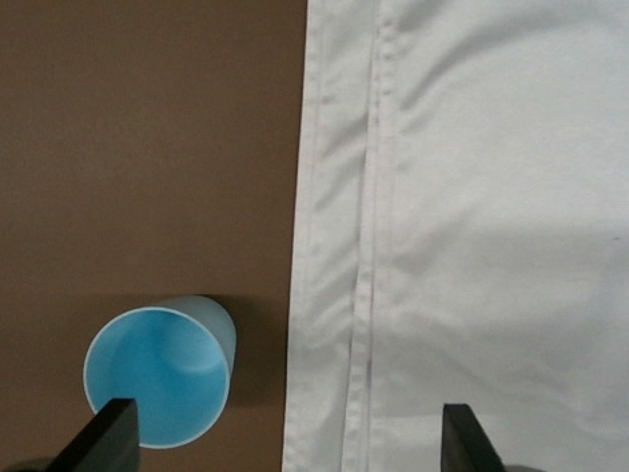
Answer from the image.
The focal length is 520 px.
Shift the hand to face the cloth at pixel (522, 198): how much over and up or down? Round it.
14 cm to the right and 7 cm up in the gripper frame.
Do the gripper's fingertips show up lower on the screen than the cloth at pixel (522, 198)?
Yes.
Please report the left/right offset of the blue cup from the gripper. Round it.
Best guess: 10 cm to the left.
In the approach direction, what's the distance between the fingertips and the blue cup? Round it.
I'd say 18 cm.
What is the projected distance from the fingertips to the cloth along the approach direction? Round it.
About 18 cm along the axis.
